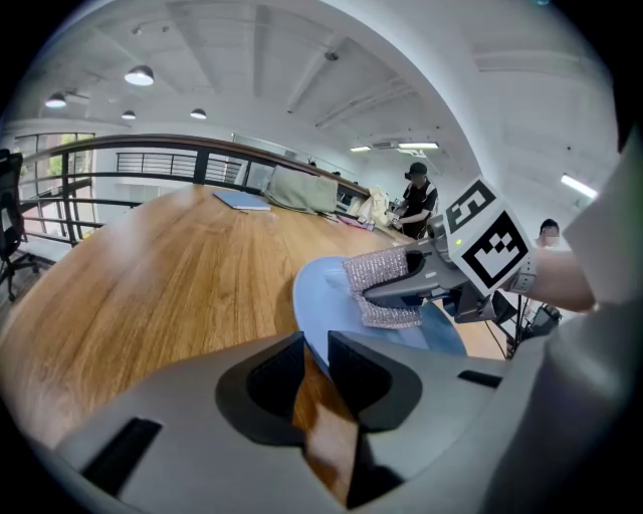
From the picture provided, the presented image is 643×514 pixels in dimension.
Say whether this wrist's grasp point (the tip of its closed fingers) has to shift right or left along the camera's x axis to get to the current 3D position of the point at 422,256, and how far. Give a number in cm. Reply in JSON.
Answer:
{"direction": "right", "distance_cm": 12.1}

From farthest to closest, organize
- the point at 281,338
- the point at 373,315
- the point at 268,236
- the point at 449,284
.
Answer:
the point at 268,236, the point at 373,315, the point at 449,284, the point at 281,338

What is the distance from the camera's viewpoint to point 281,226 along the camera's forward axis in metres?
0.404

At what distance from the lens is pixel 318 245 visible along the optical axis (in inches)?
14.64

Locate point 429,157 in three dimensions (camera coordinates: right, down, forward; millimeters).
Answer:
(3065, -2804, 3202)

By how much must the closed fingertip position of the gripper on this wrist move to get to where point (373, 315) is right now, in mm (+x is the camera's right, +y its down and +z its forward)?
(60, 21, 69)

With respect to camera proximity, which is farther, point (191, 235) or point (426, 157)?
point (426, 157)

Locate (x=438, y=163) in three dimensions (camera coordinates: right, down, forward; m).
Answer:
(3.321, -2.638, 3.162)

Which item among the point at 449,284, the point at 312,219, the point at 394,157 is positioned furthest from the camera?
the point at 394,157

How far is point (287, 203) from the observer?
0.628 meters

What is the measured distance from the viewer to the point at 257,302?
0.158 metres

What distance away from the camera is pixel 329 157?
5.145m

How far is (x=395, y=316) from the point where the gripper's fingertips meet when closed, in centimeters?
11.2

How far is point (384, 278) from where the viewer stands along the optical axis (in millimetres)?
191

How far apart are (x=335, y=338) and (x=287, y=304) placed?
0.296ft

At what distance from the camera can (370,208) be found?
1.056 metres

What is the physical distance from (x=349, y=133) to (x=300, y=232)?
6.065 m

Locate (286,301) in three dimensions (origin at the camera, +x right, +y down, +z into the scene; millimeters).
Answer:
(-39, 54, 176)

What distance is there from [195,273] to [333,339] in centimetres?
17.5

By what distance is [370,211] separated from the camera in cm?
106.3

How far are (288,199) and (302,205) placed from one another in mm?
69

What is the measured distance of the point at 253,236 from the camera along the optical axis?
29.4 cm

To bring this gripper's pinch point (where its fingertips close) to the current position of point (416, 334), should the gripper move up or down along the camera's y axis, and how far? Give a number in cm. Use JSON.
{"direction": "down", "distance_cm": 6.1}

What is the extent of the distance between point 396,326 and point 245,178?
531.6 cm

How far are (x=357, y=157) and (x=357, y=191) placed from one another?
580.4 centimetres

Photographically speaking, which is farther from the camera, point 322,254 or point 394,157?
point 394,157
